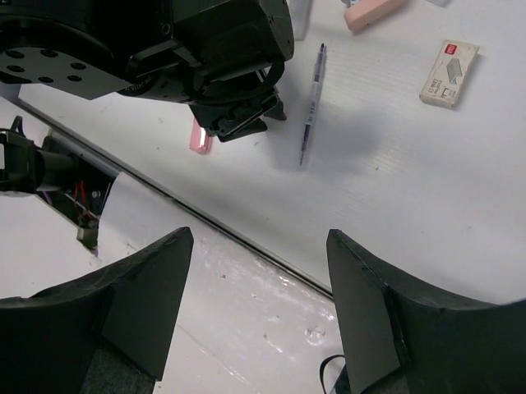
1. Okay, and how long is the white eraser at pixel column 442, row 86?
5.7cm
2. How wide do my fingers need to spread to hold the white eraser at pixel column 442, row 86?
2.9cm
